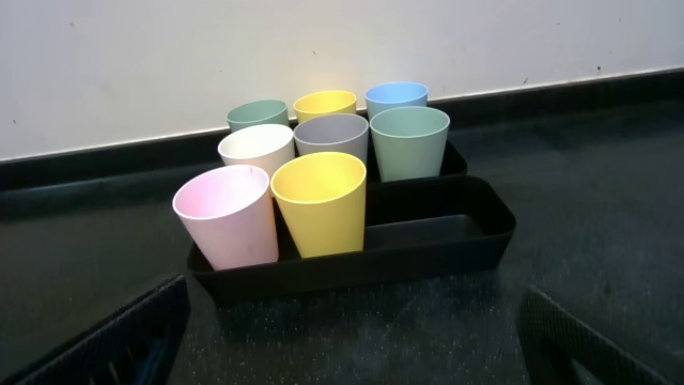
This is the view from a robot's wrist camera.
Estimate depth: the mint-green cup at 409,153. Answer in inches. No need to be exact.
Roughly 13 inches

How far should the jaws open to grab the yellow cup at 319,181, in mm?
Roughly 63 millimetres

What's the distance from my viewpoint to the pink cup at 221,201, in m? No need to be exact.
Roughly 0.29 metres

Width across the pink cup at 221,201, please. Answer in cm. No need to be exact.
Roughly 6 centimetres

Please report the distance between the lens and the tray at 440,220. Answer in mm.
Roughly 333 millimetres

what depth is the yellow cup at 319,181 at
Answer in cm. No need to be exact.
Roughly 30 centimetres

